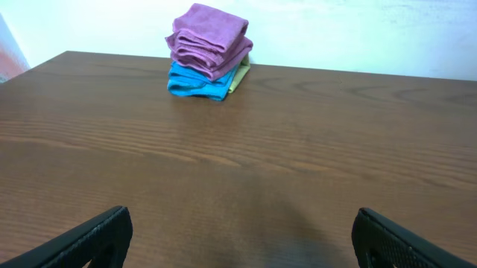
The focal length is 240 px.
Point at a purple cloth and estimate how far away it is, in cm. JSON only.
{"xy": [209, 44], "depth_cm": 40.4}
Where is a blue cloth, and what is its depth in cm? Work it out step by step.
Location: (189, 84)
Edge pixels: (169, 80), (230, 82)
Size in the image = sqrt((230 - 169)^2 + (82 - 80)^2) = 61 px
Real size ≈ 11.5 cm
Depth = focal length * real size / size in the image = 240 * 11.5 / 61 = 45.2 cm
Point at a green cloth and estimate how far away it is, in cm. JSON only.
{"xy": [239, 78], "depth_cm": 51.9}
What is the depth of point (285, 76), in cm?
55.3
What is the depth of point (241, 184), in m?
0.306
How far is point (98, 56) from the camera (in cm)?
62.4
